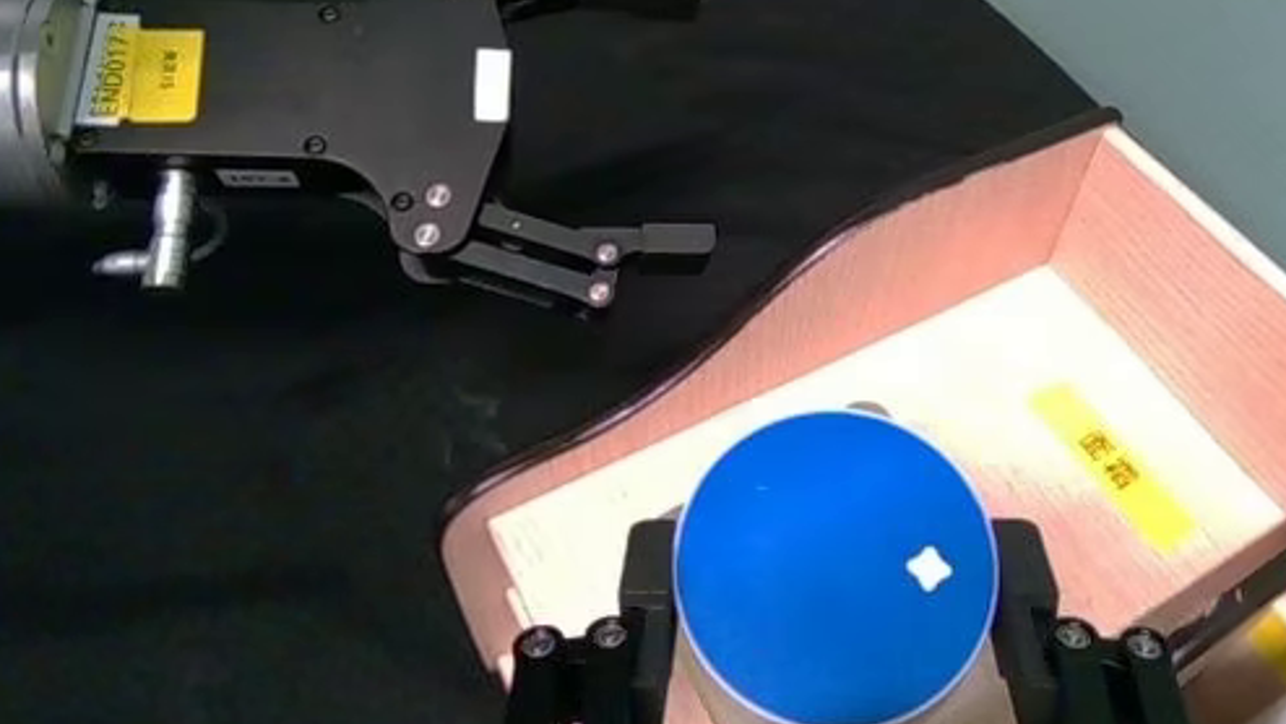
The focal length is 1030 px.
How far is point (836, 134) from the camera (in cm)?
46.6
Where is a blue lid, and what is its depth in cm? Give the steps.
Pixel: (826, 529)
Opposite edges: (678, 571), (995, 571)
Size in the image = 995 - 678 = 317 px
True size ≈ 4.5 cm
Distance = focal length * true size / size in the image = 1030 * 4.5 / 317 = 14.6 cm
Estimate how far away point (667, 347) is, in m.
0.377
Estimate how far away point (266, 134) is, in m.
0.241
